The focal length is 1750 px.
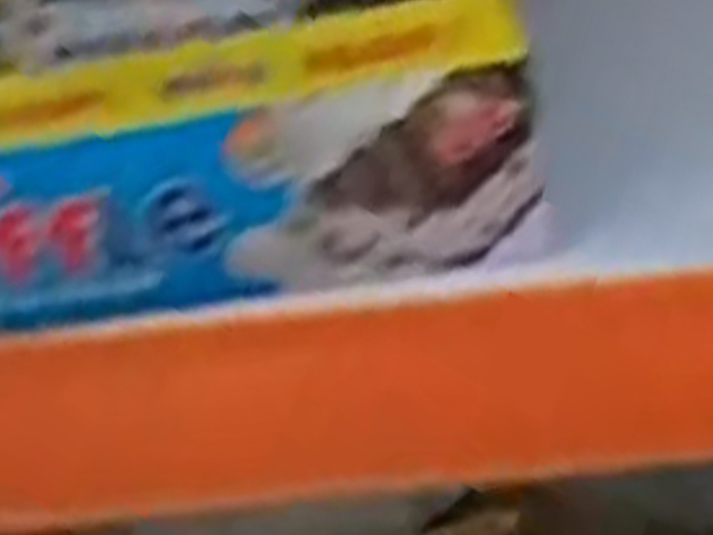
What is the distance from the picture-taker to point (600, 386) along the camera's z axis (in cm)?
35.5

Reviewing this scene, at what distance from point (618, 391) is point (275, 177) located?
8.3cm

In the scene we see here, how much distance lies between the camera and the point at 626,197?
695 millimetres

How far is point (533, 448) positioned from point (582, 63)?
29.5cm

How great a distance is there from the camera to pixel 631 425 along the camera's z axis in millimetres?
363

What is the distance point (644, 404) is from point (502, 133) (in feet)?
0.206

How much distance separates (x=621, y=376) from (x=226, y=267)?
0.086 meters

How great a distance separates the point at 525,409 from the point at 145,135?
9.5 cm

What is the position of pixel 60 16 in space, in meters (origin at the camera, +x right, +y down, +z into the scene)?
(-0.079, -0.067, 0.475)

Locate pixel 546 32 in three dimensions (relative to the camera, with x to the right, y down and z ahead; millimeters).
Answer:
(69, -85, 629)

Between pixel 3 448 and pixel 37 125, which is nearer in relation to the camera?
pixel 37 125

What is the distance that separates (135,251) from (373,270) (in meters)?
0.050

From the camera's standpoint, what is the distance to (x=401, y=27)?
342 mm

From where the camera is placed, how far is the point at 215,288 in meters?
0.377

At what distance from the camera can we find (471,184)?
1.199 ft

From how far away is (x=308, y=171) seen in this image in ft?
1.185

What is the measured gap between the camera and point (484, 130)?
0.355 meters

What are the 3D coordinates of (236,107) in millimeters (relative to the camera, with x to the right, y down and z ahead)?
(-24, -31, 345)

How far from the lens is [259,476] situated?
384 mm
